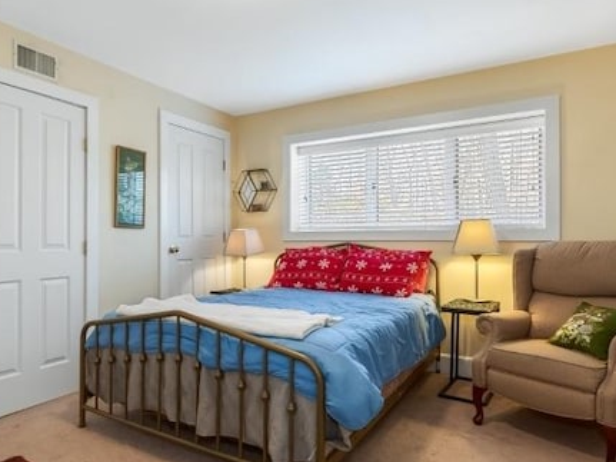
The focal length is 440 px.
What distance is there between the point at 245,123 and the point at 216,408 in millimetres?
3393

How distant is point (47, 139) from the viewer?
9.48ft

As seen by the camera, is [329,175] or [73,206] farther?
[329,175]

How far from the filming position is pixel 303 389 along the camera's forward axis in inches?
70.0

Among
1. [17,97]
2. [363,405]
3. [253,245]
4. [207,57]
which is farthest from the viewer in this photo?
[253,245]

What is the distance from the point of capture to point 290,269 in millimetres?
3888

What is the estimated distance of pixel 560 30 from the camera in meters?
3.04

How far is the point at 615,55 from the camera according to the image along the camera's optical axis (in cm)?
324

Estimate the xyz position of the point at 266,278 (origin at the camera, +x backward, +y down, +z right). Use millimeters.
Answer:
(-4533, 493, -440)

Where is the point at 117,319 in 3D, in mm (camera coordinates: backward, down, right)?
(-2326, 486, -1043)

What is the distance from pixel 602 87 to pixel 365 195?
1.88 meters

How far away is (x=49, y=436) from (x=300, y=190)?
2.99m

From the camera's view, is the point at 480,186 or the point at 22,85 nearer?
the point at 22,85

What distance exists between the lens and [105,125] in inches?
130

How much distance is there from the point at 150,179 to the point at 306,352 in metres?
2.46

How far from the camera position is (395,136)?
4.01 m

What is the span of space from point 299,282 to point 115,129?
1942mm

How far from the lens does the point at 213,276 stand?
4.40 meters

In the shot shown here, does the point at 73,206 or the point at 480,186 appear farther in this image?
the point at 480,186

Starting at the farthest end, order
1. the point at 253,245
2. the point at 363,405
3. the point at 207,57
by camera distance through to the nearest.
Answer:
the point at 253,245, the point at 207,57, the point at 363,405

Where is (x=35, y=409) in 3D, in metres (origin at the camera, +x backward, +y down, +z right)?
(-2.70, 1.16, -1.78)

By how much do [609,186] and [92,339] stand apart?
140 inches

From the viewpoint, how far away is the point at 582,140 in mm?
3312
